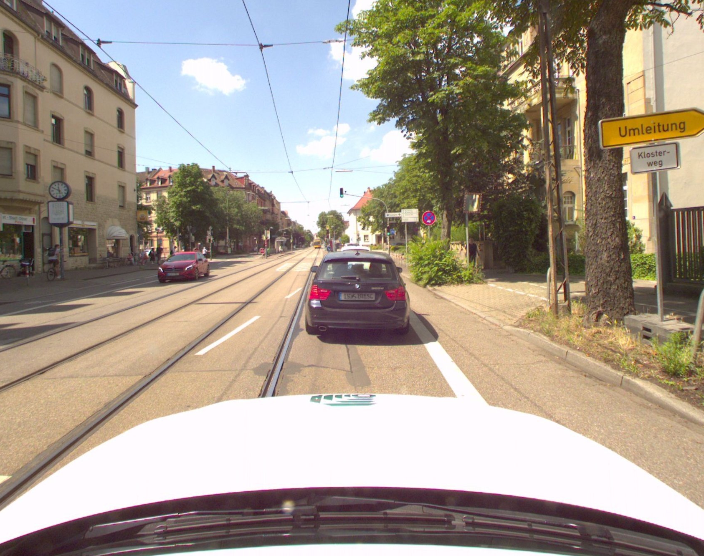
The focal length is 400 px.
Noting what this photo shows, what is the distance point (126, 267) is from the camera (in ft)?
108

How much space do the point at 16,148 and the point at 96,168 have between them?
10077mm

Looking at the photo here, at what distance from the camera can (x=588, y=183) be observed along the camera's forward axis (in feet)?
20.4

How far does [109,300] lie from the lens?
41.4 feet

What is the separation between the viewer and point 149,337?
22.7 feet

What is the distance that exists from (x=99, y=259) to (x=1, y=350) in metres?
29.1

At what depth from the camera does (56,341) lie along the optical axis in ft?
22.6

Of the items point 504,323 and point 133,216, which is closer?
point 504,323

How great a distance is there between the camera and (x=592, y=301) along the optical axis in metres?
6.32

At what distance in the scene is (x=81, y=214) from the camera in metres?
29.0

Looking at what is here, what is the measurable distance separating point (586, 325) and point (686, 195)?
16.5 metres

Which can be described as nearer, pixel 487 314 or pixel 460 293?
pixel 487 314

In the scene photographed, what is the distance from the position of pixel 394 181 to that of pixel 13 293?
4365cm

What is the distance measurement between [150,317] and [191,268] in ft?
36.6

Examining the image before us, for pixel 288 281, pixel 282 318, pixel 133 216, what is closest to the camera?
pixel 282 318

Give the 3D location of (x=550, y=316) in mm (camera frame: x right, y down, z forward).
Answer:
(3525, 646, 7436)

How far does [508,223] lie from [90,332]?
15135 millimetres

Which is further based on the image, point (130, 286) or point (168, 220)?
point (168, 220)

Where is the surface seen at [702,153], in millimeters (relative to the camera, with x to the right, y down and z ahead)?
(15271, -5394, 17804)

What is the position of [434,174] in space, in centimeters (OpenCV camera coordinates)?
(308, -385, 1504)

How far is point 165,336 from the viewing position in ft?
22.9

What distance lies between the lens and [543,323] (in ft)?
23.0

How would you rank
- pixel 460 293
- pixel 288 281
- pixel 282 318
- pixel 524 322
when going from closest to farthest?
pixel 524 322 < pixel 282 318 < pixel 460 293 < pixel 288 281
